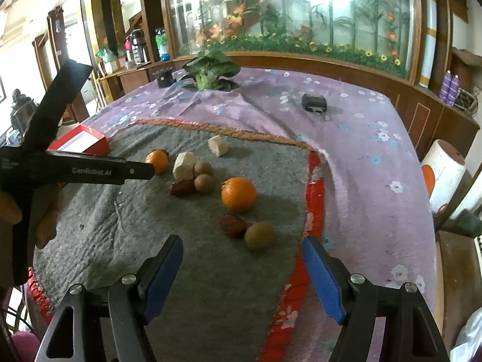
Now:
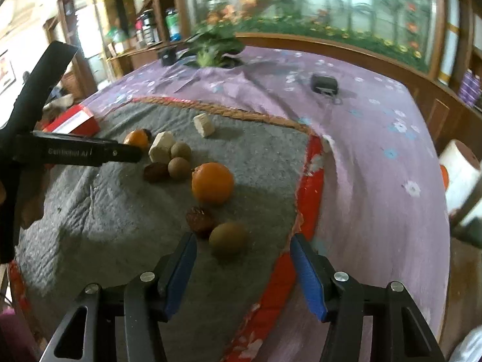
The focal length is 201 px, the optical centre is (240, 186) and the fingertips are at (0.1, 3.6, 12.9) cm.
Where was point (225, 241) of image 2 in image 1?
[259, 237]
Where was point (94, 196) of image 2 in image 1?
[121, 212]
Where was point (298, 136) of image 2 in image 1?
[300, 152]
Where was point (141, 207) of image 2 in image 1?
[173, 218]
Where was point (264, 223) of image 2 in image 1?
[283, 223]
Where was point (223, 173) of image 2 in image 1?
[248, 186]
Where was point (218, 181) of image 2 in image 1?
[245, 192]
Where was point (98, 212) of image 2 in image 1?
[128, 226]
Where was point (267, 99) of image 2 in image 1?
[267, 120]
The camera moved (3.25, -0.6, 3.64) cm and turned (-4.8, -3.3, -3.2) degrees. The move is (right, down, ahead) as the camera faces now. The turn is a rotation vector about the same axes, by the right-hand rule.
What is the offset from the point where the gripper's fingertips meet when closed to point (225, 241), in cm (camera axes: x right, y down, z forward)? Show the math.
Match in image 1: (259, 237)
Lens distortion: small
With the camera's turn undone = (259, 237) rotated by (4.8, 3.3, 3.2) degrees = (268, 221)
Disparity in x = 268 - 225 = 43 px
Pixels from centre = 268 - 240 = 28 px
Depth = (focal length × move right - pixels from centre × move ahead) / disparity = (201 × 3.25 - 28 × 3.64) / 43 = (653.25 - 101.92) / 43 = 551.33 / 43 = 12.8 cm
Right of the camera = (x - centre x) × depth / focal length = (225 - 240) × 12.8 / 201 = -1.0 cm
Down from the camera = (y - centre y) × depth / focal length = (241 - 186) × 12.8 / 201 = 3.5 cm
Offset = (right, down, depth) - fingertips = (-1.0, 3.5, 12.8) - (0.1, 3.6, 12.9) = (-1.1, -0.1, -0.1) cm
Would closing now pinch that exact spot? yes
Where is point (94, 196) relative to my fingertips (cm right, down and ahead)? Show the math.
Match in image 1: (121, 212)
Lens distortion: too large to triangulate
Depth by eye ≈ 18.4 cm
Right of the camera ≈ -16.5 cm
Down from the camera ≈ 1.1 cm
Offset = (right, down, depth) - fingertips = (-16.5, 1.1, 18.4) - (0.1, 3.6, 12.9) = (-16.6, -2.5, 5.5) cm
Would closing now pinch that exact spot? no
